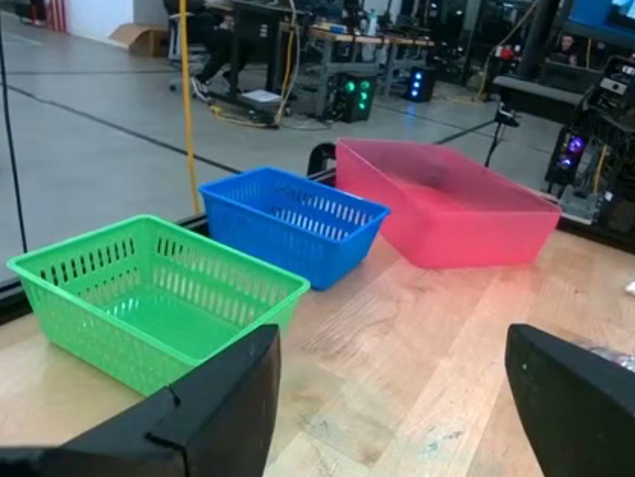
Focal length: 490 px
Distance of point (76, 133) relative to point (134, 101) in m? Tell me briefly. Roughly 1.05 m in a straight line.
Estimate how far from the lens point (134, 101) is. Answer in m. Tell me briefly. Maybe 4.30 m.
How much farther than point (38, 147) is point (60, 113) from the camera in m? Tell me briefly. Roughly 0.67 m farther from the camera.
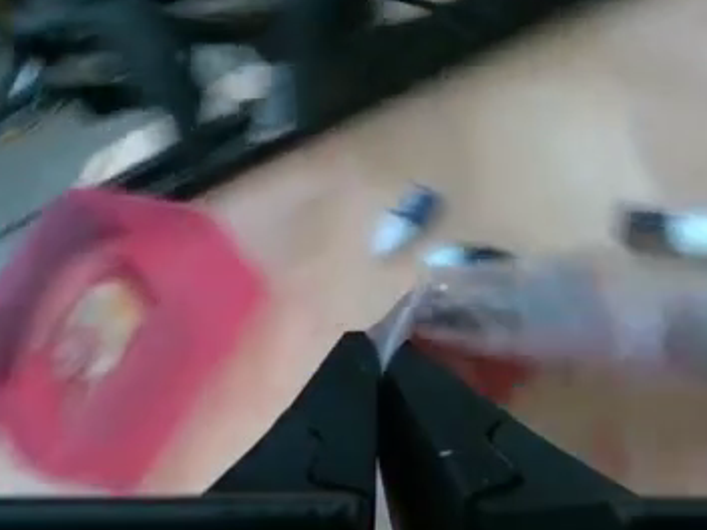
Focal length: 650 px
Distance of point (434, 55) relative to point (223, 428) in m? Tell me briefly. Roughly 0.29 m in a straight line.
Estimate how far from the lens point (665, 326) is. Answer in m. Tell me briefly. Maybe 0.27 m.
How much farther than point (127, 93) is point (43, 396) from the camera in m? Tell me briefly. Roughly 0.21 m farther from the camera.
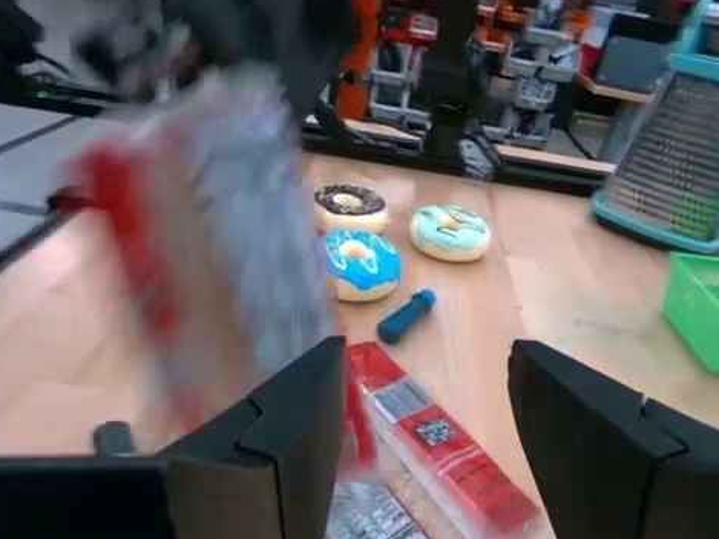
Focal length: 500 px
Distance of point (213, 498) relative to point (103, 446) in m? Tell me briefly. Roughly 0.27 m in a straight line.
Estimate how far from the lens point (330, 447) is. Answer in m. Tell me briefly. Maybe 0.09 m.
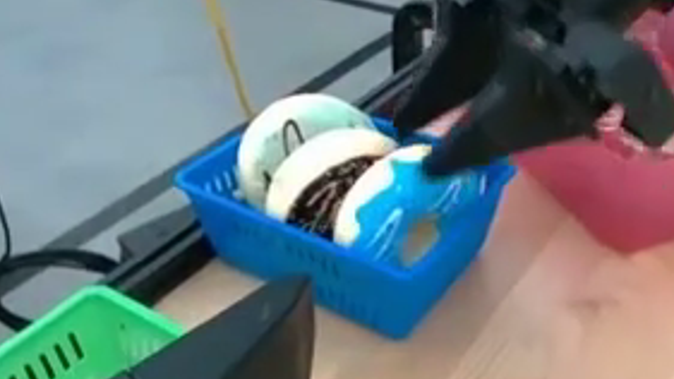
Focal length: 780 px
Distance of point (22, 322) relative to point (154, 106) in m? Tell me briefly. Roughly 0.96 m in a straight line.
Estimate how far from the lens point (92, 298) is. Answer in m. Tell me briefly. Maybe 0.35 m.
